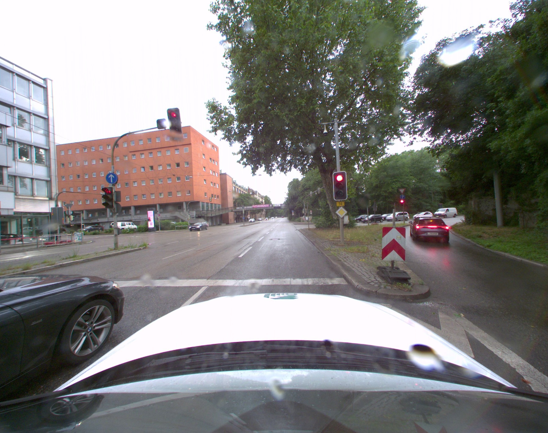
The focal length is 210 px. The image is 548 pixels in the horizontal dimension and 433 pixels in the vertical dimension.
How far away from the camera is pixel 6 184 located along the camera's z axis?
17.6 meters

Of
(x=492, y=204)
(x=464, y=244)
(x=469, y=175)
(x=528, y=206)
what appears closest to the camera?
(x=464, y=244)

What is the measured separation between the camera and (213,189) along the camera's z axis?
224 ft

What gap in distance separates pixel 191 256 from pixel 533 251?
44.0 ft

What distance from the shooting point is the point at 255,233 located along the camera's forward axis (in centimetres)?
2049

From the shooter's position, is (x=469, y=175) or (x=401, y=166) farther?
(x=401, y=166)

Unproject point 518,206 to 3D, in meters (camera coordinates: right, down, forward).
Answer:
(16.47, -0.58, 14.02)

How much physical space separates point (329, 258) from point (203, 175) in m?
61.7

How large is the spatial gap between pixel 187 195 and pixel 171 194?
4.96 metres

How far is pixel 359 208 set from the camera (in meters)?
63.2

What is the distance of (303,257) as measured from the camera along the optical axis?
300 inches

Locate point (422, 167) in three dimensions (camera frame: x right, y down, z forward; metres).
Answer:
(39.28, -12.79, 55.52)

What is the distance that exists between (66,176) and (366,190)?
92920 mm

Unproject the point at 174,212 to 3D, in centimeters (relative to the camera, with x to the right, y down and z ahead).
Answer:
(-2731, -84, 5428)

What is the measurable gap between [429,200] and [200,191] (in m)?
65.9

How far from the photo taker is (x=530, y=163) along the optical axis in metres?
7.78

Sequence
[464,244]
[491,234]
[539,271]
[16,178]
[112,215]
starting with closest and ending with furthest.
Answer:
[539,271] → [464,244] → [491,234] → [16,178] → [112,215]

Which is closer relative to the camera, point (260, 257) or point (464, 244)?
point (260, 257)

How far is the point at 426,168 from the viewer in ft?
193

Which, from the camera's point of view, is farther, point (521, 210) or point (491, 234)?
point (521, 210)

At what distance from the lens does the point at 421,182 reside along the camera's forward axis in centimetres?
5628

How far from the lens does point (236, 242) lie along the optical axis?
1312cm

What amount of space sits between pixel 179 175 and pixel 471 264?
203 feet
